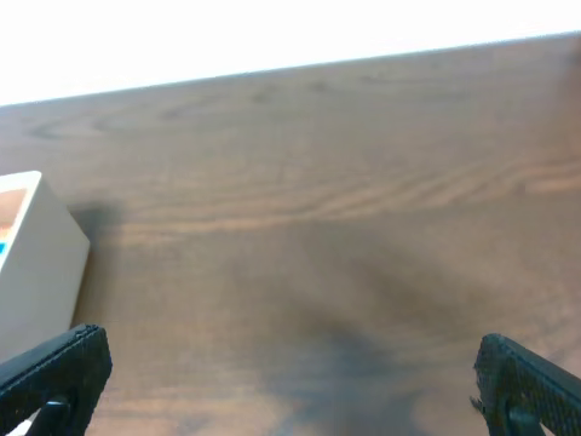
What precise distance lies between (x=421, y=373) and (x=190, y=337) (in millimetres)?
188

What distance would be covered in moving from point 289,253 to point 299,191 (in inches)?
3.40

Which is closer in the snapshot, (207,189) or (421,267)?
(421,267)

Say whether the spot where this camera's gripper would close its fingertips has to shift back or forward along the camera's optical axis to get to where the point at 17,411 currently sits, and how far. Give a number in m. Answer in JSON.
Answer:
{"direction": "back", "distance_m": 0.027}

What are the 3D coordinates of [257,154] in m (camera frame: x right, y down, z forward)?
(-0.042, -0.080, 0.492)

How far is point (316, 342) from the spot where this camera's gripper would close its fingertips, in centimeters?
23.6

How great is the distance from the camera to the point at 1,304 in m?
0.264

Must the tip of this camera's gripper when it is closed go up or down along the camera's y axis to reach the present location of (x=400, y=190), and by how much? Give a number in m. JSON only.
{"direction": "up", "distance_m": 0.064}

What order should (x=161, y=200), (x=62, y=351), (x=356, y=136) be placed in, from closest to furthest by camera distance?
(x=62, y=351)
(x=161, y=200)
(x=356, y=136)

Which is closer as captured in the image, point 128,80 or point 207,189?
point 207,189

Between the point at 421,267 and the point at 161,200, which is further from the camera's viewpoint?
the point at 161,200

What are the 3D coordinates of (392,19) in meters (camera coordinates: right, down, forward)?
(0.154, -0.299, 0.588)

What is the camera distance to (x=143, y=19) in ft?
1.818

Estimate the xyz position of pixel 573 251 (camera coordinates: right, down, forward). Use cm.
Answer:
(25.8, 3.0, 35.6)

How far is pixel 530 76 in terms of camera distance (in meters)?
0.560

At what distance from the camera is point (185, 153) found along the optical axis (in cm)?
50.4

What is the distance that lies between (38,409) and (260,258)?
309 mm

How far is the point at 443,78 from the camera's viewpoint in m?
0.574

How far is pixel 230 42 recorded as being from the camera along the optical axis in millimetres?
590

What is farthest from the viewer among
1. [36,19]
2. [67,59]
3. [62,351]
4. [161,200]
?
[67,59]

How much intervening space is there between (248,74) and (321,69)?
11.7 centimetres

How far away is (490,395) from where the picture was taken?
0.089 meters

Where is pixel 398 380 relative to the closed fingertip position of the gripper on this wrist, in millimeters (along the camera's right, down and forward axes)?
(82, 88, 199)

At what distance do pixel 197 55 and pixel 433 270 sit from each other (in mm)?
470

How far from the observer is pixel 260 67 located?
24.49 inches

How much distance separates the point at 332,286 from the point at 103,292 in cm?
21.6

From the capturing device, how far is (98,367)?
0.312ft
